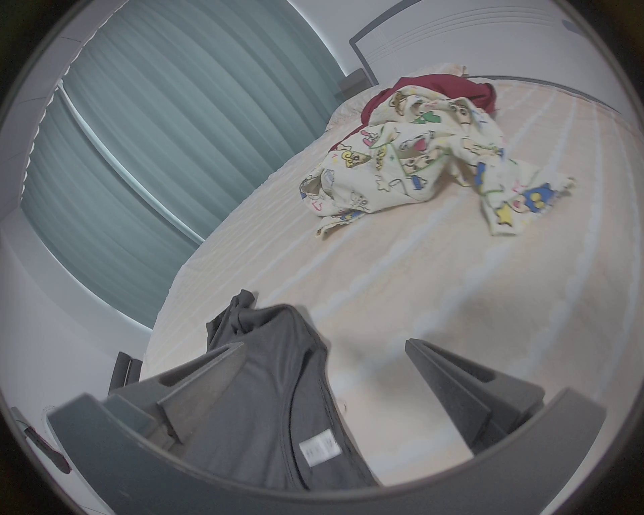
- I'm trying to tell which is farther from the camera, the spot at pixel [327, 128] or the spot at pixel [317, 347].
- the spot at pixel [327, 128]
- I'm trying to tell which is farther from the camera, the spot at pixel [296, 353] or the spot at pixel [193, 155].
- the spot at pixel [193, 155]
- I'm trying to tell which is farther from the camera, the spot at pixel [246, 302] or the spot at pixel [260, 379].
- the spot at pixel [246, 302]
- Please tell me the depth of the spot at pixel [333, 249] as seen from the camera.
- around 24 cm
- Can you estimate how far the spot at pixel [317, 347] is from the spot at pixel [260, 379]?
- around 9 cm
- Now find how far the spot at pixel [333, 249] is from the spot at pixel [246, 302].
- around 16 cm
